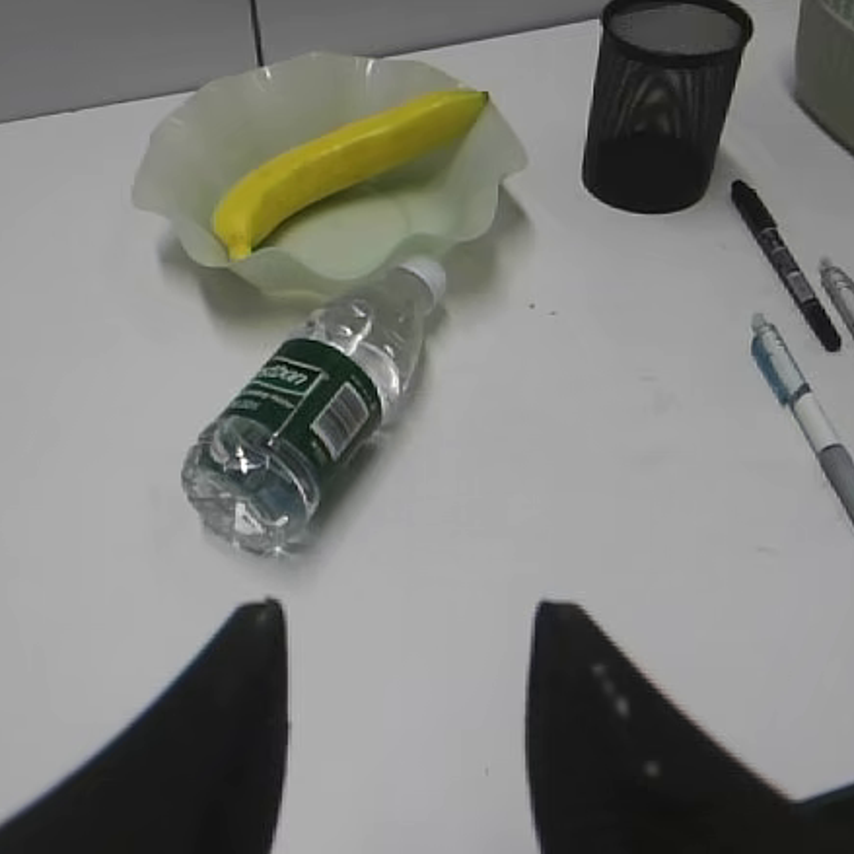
[request] What's the minimum gripper opening that fits around the bottle?
[reply] Measured across, the bottle comes to 2.2 inches.
[request] How far from the camera would you say the bottle is?
[reply] Judging by eye, the bottle is 14.9 inches from the camera.
